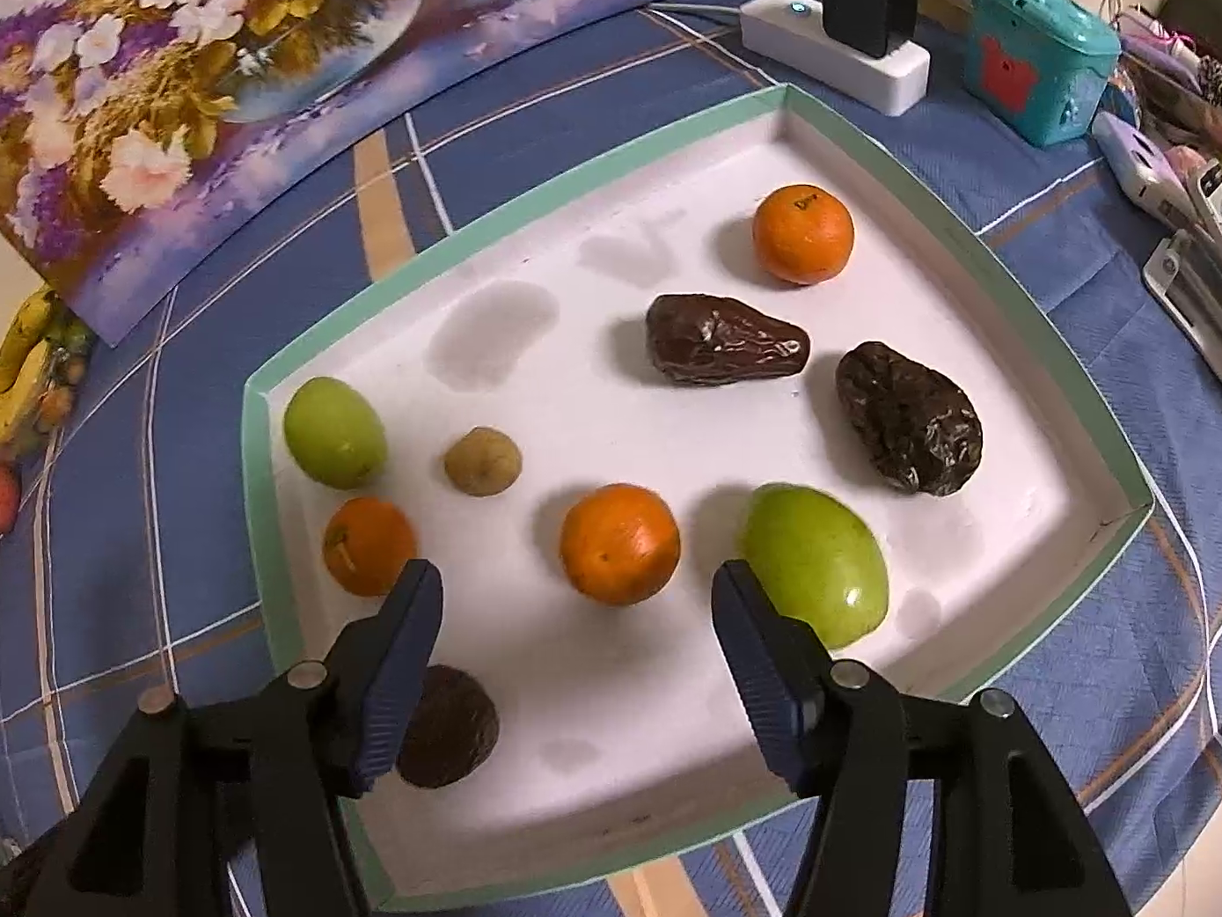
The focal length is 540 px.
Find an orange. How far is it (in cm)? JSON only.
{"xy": [618, 543], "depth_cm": 14.6}
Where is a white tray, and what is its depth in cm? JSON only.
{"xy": [665, 777], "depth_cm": 14.1}
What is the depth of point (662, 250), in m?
0.21
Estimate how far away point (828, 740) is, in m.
0.06
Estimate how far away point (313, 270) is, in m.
0.28
